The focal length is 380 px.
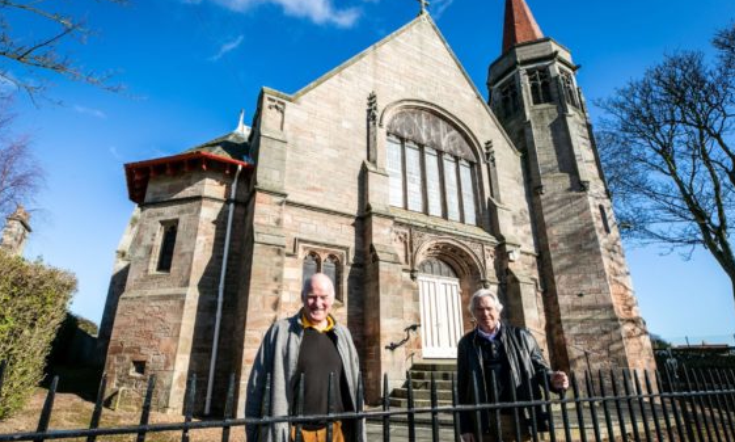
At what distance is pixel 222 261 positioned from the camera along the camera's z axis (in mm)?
9655

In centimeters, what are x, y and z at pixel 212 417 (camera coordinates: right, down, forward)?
(-342, 434, 833)

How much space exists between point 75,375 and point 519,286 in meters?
13.5

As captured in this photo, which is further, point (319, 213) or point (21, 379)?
point (319, 213)

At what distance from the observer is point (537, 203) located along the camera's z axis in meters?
14.4

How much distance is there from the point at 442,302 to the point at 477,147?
6268 mm

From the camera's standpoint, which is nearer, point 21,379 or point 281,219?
point 21,379

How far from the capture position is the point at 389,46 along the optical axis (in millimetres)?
14201

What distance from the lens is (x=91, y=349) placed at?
49.1 feet

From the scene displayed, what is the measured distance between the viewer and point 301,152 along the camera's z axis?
426 inches

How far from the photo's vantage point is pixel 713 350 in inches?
777

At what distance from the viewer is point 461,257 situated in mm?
12096

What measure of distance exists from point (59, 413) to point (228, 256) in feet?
14.6

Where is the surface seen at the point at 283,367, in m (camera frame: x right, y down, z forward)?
(-0.58, 1.01, 2.62)

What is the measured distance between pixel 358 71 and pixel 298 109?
296 centimetres

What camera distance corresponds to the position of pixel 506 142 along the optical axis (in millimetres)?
15388

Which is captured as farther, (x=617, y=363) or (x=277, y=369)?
(x=617, y=363)

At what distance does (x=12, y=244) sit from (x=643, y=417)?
732 inches

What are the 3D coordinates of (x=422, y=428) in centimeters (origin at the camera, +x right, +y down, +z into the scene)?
(95, 361, 669)

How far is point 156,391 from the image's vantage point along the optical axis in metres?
8.34

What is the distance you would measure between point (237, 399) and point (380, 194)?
20.9 feet

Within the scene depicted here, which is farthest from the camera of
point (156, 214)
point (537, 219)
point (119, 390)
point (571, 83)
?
point (571, 83)

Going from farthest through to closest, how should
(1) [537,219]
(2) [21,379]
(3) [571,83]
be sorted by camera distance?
(3) [571,83]
(1) [537,219]
(2) [21,379]
